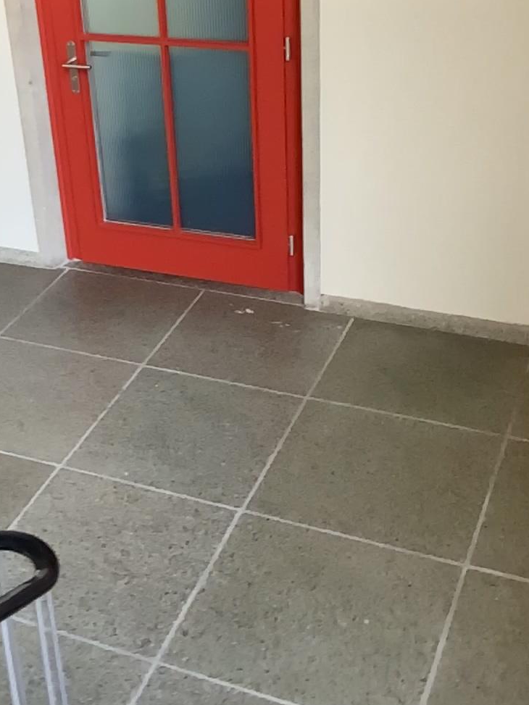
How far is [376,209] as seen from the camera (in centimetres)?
462

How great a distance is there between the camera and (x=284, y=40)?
14.4 feet

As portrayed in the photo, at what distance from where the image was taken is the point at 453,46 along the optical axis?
416cm

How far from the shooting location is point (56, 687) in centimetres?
241

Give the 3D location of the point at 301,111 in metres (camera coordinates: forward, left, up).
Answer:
(4.49, -0.14, 0.94)

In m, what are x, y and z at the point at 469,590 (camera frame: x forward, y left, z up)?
(3.54, -0.60, -0.70)

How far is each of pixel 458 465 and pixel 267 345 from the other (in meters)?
1.02

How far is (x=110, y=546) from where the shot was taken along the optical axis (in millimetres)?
3721

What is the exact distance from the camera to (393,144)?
445 cm

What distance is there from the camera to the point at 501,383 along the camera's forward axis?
4.44 metres

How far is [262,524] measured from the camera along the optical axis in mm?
3801

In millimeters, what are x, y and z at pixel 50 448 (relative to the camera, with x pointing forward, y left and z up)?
(4147, 769, -347)

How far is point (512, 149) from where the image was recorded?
430 cm
